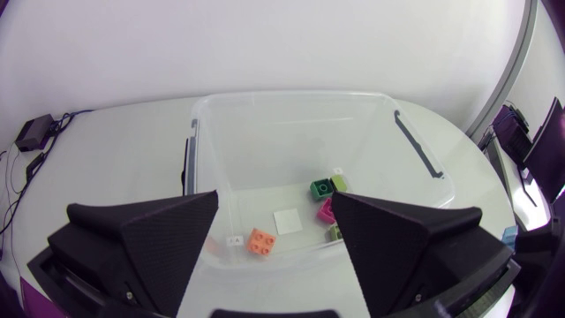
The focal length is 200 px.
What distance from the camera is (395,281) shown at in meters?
0.047

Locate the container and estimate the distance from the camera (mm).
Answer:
(205, 140), 215 mm

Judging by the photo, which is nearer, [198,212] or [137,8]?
[198,212]

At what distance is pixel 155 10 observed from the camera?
316 millimetres

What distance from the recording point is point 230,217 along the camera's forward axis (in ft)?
0.991

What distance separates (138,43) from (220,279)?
52.6cm

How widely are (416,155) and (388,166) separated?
56mm

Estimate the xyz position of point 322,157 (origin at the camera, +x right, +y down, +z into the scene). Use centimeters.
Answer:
(8.0, 2.2, 32.2)

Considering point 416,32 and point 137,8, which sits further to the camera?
point 416,32

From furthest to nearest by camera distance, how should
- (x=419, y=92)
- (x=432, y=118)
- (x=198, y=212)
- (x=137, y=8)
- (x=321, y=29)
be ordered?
1. (x=419, y=92)
2. (x=432, y=118)
3. (x=321, y=29)
4. (x=137, y=8)
5. (x=198, y=212)

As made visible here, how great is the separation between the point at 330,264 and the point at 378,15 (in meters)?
0.584

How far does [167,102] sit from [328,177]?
450 millimetres

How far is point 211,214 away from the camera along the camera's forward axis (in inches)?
3.87

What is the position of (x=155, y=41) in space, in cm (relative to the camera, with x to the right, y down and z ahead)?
(-28.4, -24.5, 37.4)

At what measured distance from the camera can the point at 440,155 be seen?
45.6 cm

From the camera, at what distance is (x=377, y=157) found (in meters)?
0.297

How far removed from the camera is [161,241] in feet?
0.182

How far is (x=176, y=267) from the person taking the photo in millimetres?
61
